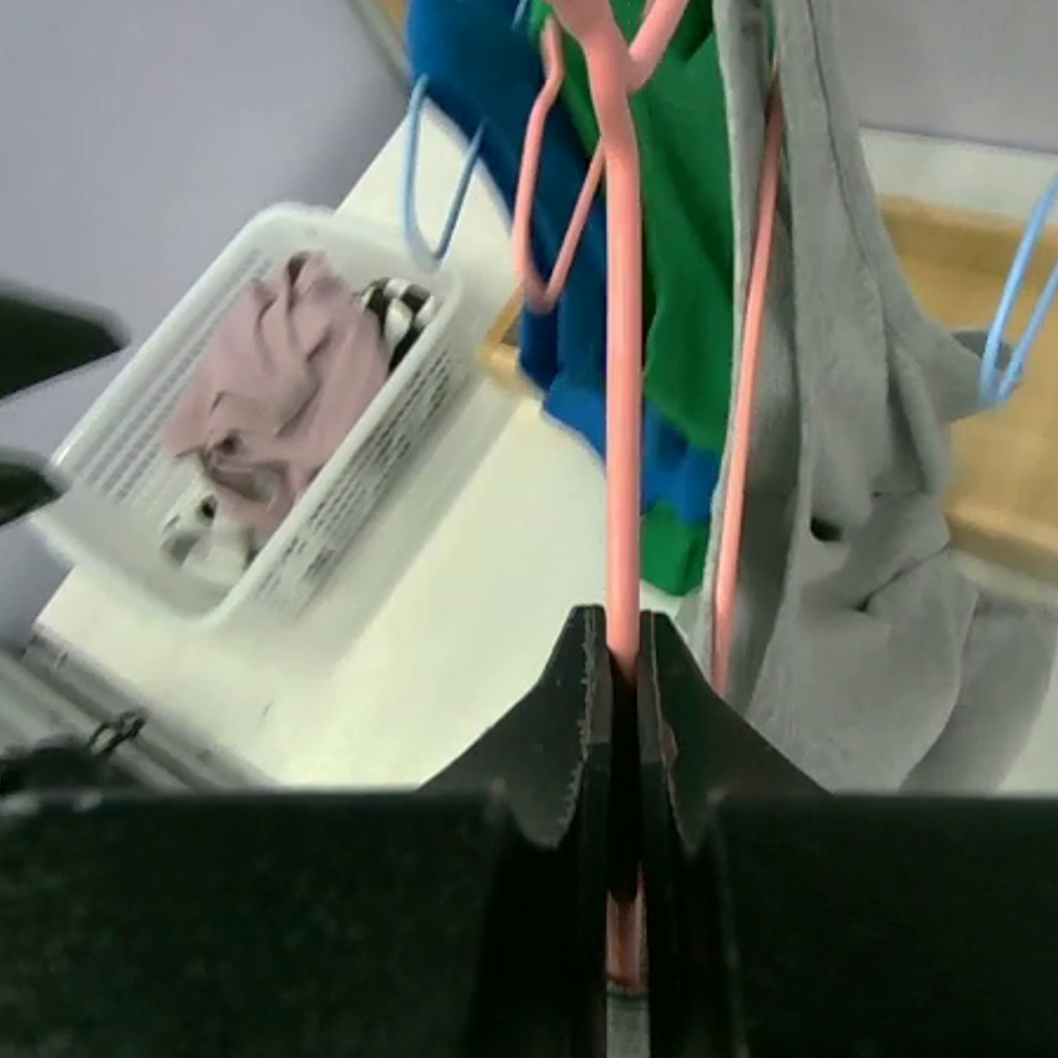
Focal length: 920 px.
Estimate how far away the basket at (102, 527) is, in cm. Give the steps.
Real size ≈ 33.7 cm
Edge pixels: (135, 593), (407, 254)
Apparent size = sqrt((407 - 135)^2 + (593 - 254)^2) = 435 px
Distance = focal length * real size / apparent size = 920 * 33.7 / 435 = 71.3 cm
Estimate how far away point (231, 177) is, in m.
0.907
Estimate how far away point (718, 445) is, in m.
0.555
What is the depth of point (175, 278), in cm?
89.0
